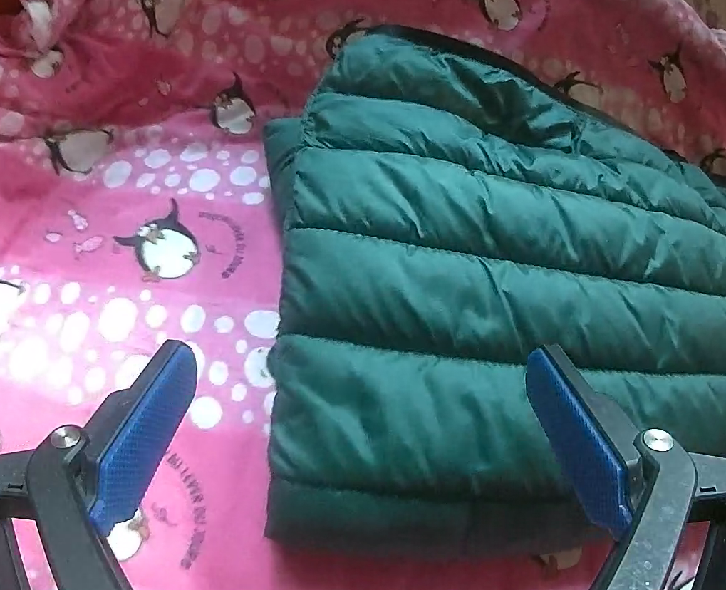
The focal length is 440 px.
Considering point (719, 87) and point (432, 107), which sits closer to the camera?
point (432, 107)

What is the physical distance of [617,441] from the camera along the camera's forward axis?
7.2 cm

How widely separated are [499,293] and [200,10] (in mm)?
311

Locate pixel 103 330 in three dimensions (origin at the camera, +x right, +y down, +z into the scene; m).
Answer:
(-0.126, 0.021, 0.189)

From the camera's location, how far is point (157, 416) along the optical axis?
0.295 feet

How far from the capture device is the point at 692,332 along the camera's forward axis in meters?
0.15

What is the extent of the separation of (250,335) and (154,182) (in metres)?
0.13

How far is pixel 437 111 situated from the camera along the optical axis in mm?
190

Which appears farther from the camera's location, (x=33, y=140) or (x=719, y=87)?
(x=719, y=87)

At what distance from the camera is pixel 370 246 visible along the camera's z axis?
158 mm

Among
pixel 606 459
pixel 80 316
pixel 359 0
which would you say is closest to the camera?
pixel 606 459

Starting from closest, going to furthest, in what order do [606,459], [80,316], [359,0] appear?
[606,459] < [80,316] < [359,0]

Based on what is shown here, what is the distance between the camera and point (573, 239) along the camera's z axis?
0.16m

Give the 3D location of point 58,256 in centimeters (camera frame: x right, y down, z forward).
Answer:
(-17.4, -1.6, 20.7)

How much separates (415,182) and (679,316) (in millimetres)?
126

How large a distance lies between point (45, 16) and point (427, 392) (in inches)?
12.12

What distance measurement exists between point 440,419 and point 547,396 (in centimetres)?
3.9

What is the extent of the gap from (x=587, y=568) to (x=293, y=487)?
0.14 metres

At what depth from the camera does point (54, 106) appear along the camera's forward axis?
0.743 feet

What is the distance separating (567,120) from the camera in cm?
21.3

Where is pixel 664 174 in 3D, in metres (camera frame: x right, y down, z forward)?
(0.172, -0.062, 0.200)

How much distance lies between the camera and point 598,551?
0.506ft

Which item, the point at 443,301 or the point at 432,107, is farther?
the point at 432,107
